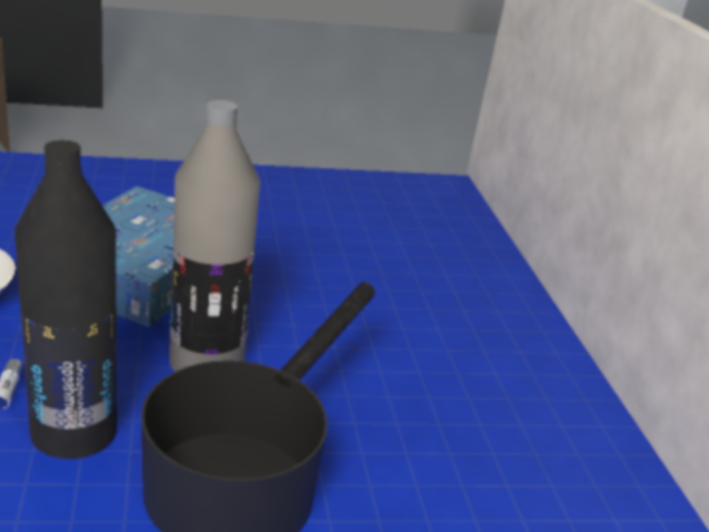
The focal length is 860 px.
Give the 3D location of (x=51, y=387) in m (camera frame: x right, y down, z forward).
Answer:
(-0.283, 0.114, 0.781)

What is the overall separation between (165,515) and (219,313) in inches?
9.61

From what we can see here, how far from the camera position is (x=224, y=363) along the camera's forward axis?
0.843m

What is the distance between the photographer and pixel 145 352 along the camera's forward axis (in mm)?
996

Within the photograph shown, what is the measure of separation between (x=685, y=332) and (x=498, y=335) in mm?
261

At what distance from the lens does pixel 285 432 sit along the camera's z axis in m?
0.865

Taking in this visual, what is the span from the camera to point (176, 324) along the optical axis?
0.941 metres

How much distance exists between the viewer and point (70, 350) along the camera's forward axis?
76.3cm

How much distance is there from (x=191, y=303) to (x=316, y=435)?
0.686 ft

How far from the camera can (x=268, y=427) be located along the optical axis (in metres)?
0.875

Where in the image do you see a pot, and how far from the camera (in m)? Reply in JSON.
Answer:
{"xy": [238, 441], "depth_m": 0.878}

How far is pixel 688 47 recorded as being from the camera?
95.3cm

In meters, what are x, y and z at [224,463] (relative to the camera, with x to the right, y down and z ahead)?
(-0.131, 0.197, 0.847)

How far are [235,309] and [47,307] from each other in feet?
0.774

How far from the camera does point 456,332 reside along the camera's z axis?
3.711ft

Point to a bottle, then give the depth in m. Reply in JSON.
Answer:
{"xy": [213, 244], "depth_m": 0.876}
